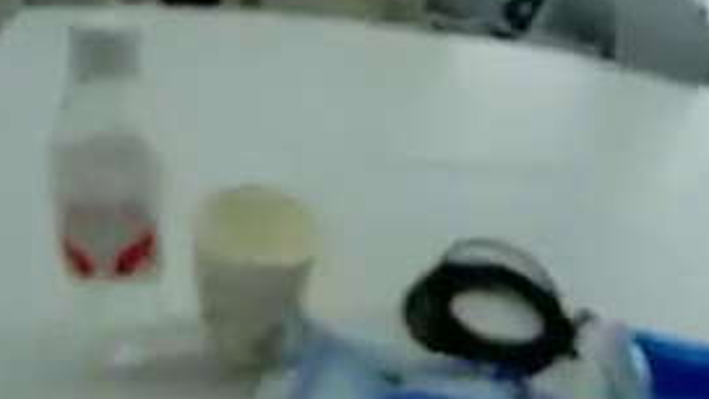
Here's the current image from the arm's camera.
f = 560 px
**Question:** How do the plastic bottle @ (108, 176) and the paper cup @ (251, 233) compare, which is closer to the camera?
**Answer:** plastic bottle

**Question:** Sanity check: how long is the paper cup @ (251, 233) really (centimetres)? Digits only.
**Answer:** 9.6

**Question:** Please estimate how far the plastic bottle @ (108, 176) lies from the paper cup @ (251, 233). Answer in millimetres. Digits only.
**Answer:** 82

